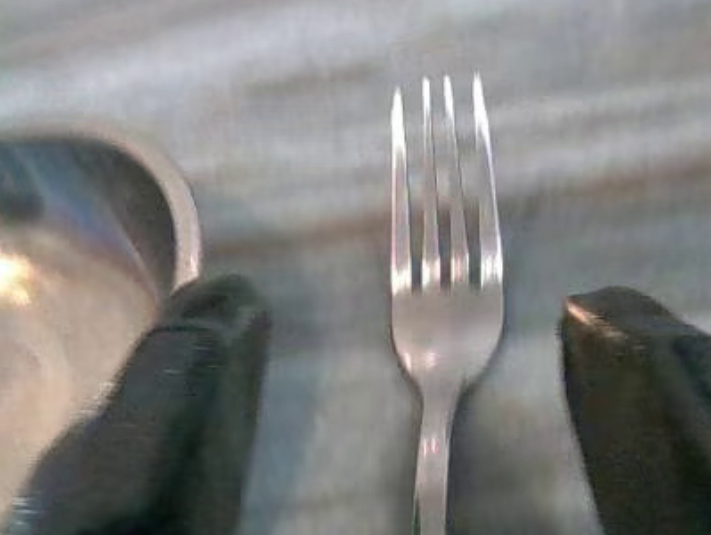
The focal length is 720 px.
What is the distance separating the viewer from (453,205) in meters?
0.161

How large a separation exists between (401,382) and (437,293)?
21mm

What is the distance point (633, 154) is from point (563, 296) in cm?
4.3

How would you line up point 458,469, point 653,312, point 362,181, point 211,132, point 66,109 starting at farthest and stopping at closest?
point 66,109, point 211,132, point 362,181, point 458,469, point 653,312

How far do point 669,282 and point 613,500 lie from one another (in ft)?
0.179

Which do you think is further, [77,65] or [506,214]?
[77,65]

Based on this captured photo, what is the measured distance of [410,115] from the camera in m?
0.190

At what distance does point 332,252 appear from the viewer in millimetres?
160

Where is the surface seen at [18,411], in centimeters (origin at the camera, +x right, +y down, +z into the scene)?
(-6.9, 2.9, 14.8)

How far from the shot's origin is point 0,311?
0.166 m

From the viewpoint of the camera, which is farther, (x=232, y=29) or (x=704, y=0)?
(x=232, y=29)

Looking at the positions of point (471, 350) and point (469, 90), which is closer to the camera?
point (471, 350)

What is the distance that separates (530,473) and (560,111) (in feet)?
0.314

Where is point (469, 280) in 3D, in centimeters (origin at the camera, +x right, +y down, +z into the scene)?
(2.3, 0.3, 14.4)

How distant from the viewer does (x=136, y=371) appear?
0.073m

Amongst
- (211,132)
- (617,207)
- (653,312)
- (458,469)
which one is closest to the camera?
(653,312)

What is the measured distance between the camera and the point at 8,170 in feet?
0.564

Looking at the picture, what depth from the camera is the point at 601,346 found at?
92 mm

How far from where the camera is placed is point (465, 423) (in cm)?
12.2

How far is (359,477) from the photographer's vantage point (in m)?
0.120

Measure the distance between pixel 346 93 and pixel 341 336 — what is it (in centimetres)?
8.8

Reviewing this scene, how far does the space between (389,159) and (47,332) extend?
8.8cm

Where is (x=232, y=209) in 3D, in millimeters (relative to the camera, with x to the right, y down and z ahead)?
(-31, -14, 180)
